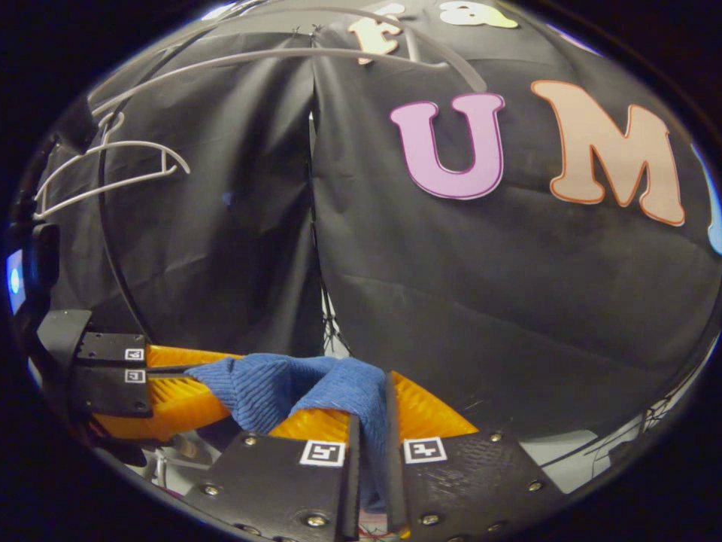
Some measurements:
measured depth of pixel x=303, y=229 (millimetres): 741
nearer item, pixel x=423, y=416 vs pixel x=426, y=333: pixel x=423, y=416
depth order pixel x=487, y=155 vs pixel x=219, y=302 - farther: pixel x=219, y=302
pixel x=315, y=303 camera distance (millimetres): 828
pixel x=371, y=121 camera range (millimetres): 541
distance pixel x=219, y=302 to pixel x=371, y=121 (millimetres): 719
